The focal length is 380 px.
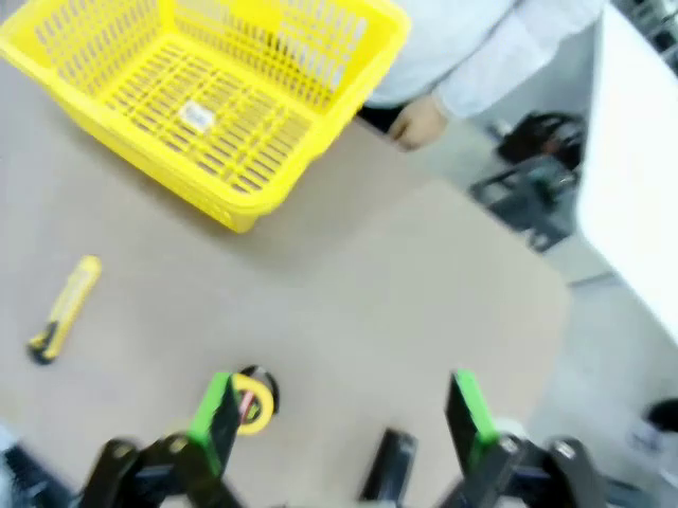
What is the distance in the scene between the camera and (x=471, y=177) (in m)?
1.709

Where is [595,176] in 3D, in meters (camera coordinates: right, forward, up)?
(0.521, 0.647, 0.178)

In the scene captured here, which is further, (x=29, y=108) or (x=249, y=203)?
(x=29, y=108)

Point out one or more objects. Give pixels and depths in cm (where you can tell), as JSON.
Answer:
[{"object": "basket", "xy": [228, 217]}, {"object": "tape measure", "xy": [251, 400], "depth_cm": 37.3}]

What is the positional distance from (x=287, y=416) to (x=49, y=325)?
0.289 m

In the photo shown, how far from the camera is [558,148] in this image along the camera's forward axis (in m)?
1.502

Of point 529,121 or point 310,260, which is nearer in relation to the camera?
point 310,260

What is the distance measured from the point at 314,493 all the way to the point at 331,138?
1.225 ft

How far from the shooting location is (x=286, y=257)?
432mm

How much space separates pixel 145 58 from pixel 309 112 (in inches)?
9.70

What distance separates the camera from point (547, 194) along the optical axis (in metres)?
1.205

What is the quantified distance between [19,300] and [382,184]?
0.477 m

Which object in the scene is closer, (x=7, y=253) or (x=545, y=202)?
(x=7, y=253)

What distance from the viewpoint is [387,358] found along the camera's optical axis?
1.441 feet

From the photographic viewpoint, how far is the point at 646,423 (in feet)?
5.630

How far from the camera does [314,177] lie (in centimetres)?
46.0

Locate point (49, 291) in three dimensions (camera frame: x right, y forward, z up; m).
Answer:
(-0.334, 0.354, -0.032)

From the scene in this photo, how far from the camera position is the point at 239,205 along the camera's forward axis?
0.239m
